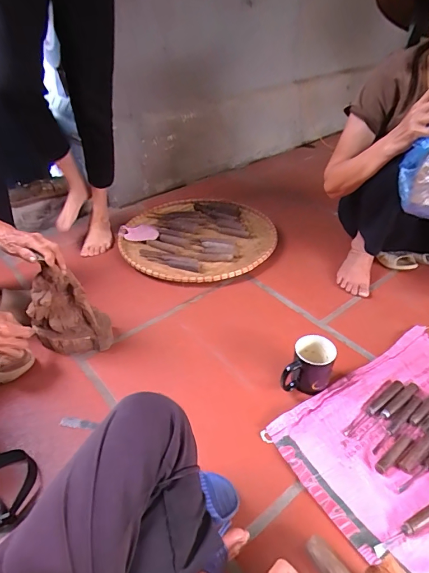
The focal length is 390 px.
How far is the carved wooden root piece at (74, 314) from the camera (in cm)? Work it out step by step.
Edge pixels: (40, 262), (110, 347)
Real size ≈ 24.6 cm
Size in the image = √((110 - 40)² + (347 - 262)²) = 110 px
Distance = focal length × real size / size in the image = 390 × 24.6 / 110 = 87.2 cm
